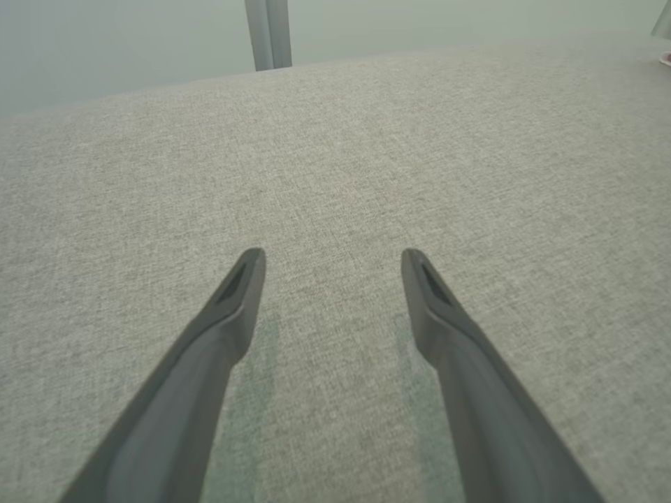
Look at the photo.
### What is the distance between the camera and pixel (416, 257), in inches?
roughly 4 in

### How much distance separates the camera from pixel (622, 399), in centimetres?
roughly 11 cm

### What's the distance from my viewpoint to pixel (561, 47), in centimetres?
roughly 31 cm

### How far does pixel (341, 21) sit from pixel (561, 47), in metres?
roughly 0.35 m

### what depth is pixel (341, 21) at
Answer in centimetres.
roughly 54 cm

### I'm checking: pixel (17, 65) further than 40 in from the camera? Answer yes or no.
no

